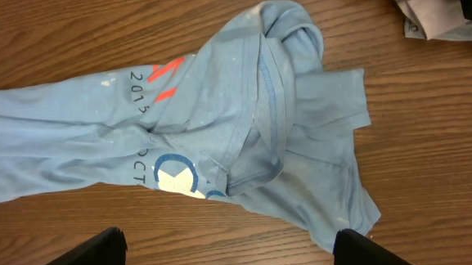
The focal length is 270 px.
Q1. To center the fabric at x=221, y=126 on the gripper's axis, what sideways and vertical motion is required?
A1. Left by 1.0 cm / down by 3.0 cm.

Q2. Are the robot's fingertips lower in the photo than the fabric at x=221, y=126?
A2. Yes.

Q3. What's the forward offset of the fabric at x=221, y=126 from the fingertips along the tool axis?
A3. 19.9 cm.

